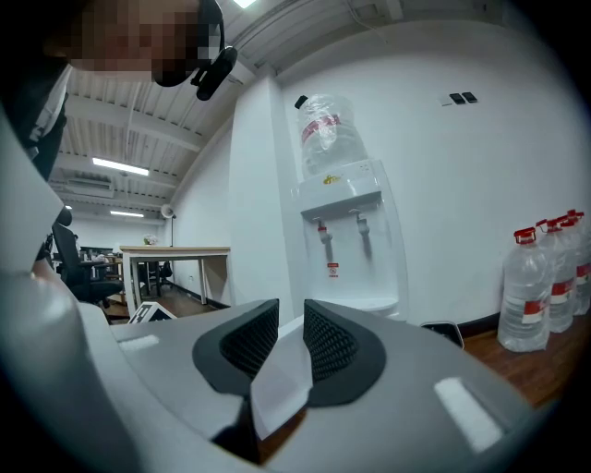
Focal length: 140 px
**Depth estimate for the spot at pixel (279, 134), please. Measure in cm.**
85.4

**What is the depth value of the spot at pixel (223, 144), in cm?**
175.2

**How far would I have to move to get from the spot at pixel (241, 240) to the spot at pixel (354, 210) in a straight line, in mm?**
735

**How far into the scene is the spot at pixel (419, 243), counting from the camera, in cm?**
52.5

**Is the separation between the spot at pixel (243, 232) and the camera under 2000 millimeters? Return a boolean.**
True

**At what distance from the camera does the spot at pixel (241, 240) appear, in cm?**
86.3

